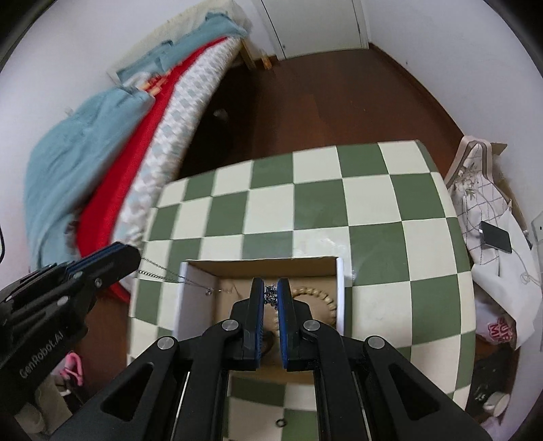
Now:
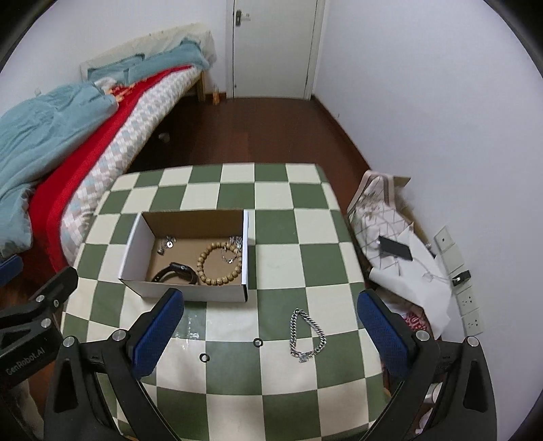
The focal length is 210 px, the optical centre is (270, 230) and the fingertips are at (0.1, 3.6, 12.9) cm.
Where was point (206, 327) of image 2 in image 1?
[285, 394]
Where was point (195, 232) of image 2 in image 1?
[268, 274]
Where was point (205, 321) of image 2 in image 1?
[285, 388]
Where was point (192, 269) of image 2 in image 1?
[272, 331]
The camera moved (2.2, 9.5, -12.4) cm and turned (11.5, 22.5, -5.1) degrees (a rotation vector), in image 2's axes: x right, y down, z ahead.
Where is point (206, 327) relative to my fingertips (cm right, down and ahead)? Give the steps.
In image 1: (285, 394)
Lens distortion: too large to triangulate
Estimated depth ≈ 27.0 cm
Right of the camera ≈ -9.2 cm
Down from the camera ≈ 14.0 cm
Offset = (right, down, depth) − fingertips = (-9.2, 14.0, 27.0) − (0.1, 3.6, 12.9) = (-9.3, 10.4, 14.1) cm
Is that point where the fingertips would close? no
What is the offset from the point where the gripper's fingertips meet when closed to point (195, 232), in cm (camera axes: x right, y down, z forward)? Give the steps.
In image 1: (268, 274)
Lens distortion: small
Corrected for the turn = (268, 274) rotated by (-11.5, -22.5, 5.1) degrees = (170, 323)
Parallax in y = 323 − 232 = 91 px
Pixels from centre = 323 − 230 = 93 px
Depth = (focal length × move down − pixels from centre × move ahead) ÷ parallax = (210 × 9.5 − 93 × (-12.4)) ÷ 91 = (1995 − (-1153.2)) ÷ 91 = 3148.2 ÷ 91 = 34.6 cm
Right of the camera ≈ -12.9 cm
Down from the camera ≈ 0.3 cm
Offset = (right, down, depth) − fingertips = (-12.9, 0.3, 34.6) − (0.1, 3.6, 12.9) = (-13.0, -3.3, 21.7) cm
Is that point where the fingertips would close? no
